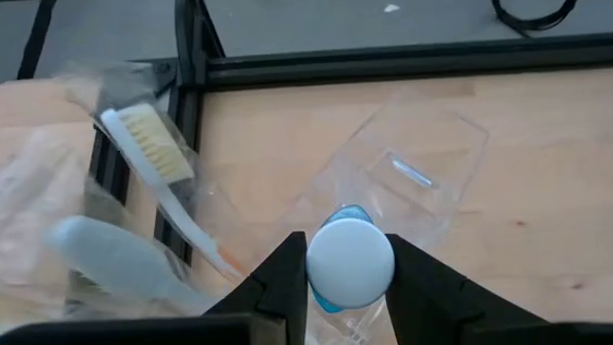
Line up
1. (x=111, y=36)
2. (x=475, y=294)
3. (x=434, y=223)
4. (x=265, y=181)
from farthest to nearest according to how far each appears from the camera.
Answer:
(x=111, y=36), (x=265, y=181), (x=434, y=223), (x=475, y=294)

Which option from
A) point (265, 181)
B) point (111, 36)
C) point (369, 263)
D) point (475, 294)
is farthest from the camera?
point (111, 36)

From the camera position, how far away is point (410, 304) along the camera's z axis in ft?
0.26

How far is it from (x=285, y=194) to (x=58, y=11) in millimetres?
1818

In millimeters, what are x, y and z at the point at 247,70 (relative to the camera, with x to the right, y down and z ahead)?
(-48, -82, 290)

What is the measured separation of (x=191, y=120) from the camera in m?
0.28

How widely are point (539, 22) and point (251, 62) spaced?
1.40 m

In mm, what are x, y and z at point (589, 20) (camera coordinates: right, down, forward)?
(1060, -569, 1304)

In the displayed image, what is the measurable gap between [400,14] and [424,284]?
1504 millimetres

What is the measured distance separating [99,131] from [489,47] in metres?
0.31

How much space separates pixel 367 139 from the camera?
27.5 centimetres

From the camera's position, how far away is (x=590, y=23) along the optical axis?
1.30 m

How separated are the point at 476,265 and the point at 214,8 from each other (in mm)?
1535

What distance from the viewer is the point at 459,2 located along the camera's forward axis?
54.57 inches

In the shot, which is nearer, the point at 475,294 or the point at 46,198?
the point at 475,294

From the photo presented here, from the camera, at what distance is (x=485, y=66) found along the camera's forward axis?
0.28 meters

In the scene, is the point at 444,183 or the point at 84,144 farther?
the point at 84,144

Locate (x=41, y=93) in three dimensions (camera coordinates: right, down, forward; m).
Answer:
(-0.232, -0.069, 0.315)

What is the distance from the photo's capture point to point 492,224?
24.3cm

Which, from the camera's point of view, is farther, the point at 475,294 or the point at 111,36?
the point at 111,36

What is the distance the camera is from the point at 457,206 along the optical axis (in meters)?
0.25

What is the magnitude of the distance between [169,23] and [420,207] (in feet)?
5.01

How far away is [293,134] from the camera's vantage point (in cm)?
28.2
